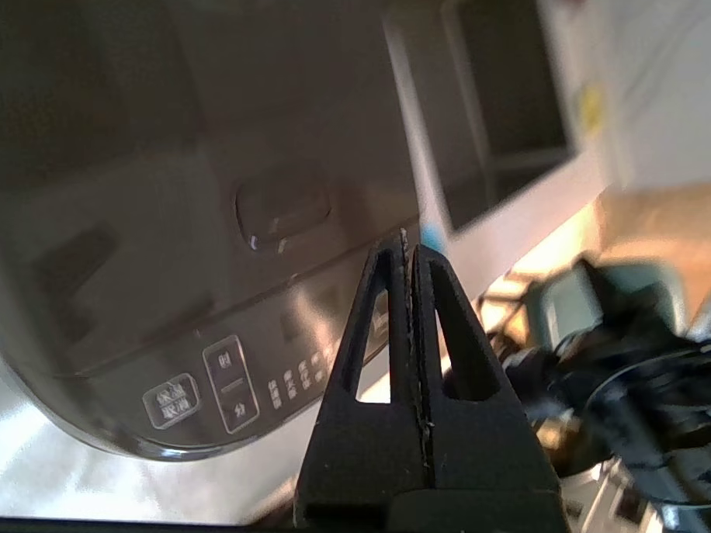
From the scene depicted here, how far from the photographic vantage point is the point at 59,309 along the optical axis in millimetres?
215

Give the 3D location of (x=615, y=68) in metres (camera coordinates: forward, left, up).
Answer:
(1.120, -0.578, 0.439)

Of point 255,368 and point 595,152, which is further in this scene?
point 595,152

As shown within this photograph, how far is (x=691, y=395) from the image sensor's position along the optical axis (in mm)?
487

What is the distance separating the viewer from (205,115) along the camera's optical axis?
0.254 m

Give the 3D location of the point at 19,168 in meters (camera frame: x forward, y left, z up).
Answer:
(0.205, 0.137, 0.040)

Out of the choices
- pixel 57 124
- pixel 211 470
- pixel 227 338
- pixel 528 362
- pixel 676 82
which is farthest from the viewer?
pixel 676 82

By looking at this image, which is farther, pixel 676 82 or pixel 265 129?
pixel 676 82

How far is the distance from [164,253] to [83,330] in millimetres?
49

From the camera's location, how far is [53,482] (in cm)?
34.7

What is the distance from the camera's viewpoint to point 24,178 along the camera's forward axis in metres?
0.205

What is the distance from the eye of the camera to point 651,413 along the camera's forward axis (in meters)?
0.518

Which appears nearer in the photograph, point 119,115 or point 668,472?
point 119,115

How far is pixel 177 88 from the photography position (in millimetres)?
245

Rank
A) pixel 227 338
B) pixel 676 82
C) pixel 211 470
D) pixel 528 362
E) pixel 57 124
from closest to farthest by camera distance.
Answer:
pixel 57 124 → pixel 227 338 → pixel 211 470 → pixel 528 362 → pixel 676 82

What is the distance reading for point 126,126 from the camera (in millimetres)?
230

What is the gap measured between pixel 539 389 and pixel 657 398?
0.139m

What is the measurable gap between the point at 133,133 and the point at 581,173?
1046 mm

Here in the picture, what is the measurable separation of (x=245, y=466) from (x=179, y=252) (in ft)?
0.946

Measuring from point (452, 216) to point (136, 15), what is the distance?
605mm

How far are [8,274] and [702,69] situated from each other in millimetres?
1239

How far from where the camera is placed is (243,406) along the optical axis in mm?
269

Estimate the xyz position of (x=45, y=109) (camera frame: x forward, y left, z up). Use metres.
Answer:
(0.210, 0.129, 0.066)
